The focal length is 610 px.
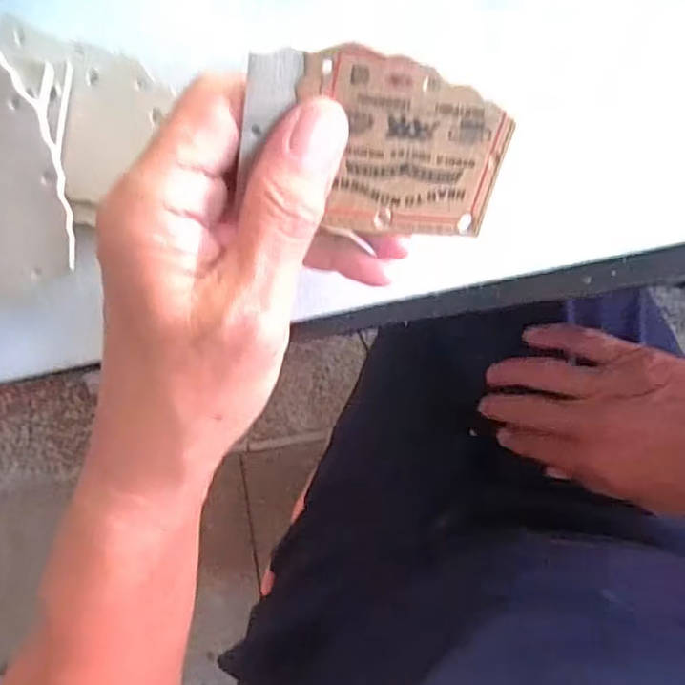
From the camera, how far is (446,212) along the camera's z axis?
0.666 ft

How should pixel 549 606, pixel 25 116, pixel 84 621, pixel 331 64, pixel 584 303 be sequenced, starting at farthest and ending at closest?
pixel 584 303 > pixel 549 606 > pixel 25 116 > pixel 84 621 > pixel 331 64

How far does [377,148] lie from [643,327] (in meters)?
0.27

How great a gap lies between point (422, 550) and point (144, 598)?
18.8 cm

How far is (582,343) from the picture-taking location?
351 millimetres

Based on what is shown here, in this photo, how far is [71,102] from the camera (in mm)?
237

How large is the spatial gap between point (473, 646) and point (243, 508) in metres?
0.76

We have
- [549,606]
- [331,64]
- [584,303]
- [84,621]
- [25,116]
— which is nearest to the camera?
[331,64]

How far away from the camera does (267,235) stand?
16.7 cm

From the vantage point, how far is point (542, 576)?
0.31 metres

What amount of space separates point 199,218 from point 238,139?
0.084 feet

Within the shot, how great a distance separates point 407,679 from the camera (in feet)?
0.87

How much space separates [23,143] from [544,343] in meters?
0.29

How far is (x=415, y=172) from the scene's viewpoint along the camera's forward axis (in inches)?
7.55

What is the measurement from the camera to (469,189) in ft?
0.66

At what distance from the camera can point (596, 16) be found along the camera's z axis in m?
0.23

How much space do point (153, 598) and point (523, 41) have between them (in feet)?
0.81

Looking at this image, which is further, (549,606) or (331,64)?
(549,606)

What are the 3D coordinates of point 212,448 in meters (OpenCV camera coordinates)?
(-0.040, 0.033, 0.188)

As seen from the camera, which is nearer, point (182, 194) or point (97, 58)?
point (182, 194)

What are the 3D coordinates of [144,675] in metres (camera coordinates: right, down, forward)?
(-0.074, 0.125, 0.230)

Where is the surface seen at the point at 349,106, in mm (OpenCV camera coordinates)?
(2, -67, 174)

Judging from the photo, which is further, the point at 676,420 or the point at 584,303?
the point at 584,303
